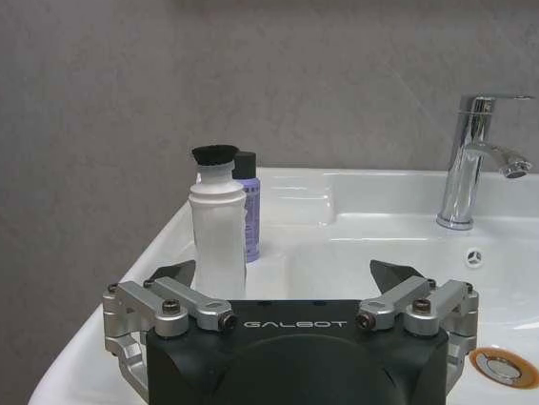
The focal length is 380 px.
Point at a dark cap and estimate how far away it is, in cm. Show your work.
Pixel: (245, 171)
Opposite edges: (244, 151), (244, 178)
Span in the image = 178 − 151 = 27 px
True span ≈ 2.9 cm
Depth = focal length × true span ÷ span in the image = 380 × 2.9 ÷ 27 = 40.8 cm
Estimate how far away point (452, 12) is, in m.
0.564
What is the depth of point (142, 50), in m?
0.597
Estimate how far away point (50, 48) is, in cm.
60.5
